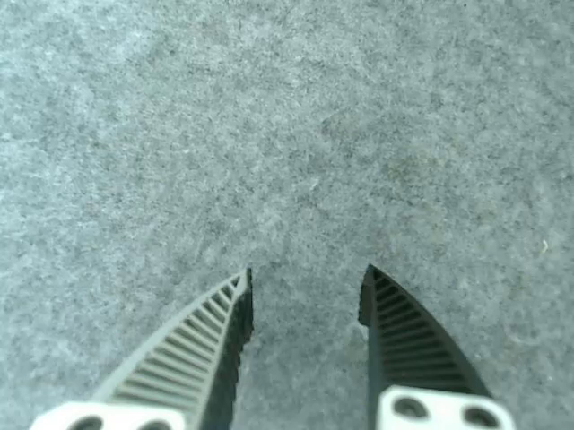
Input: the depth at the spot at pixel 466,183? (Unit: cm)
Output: Around 16.7 cm
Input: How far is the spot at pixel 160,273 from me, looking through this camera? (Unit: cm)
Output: Around 13.9 cm
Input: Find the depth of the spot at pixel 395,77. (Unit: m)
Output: Around 0.167 m
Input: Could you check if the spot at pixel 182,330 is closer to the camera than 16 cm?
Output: Yes
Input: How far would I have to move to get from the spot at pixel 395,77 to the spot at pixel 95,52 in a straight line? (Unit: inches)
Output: Around 4.5 in
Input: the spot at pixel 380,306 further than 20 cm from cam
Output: No
